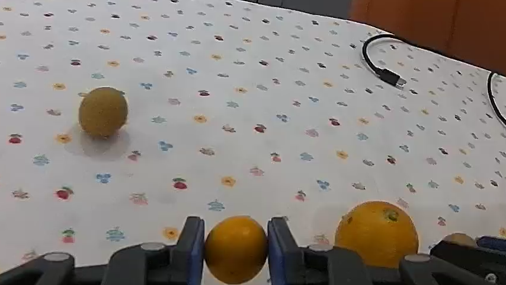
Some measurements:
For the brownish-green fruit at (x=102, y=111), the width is 0.025 m.
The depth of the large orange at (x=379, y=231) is 0.178 m.
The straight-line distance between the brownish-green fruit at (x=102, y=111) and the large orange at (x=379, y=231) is 0.145 m.
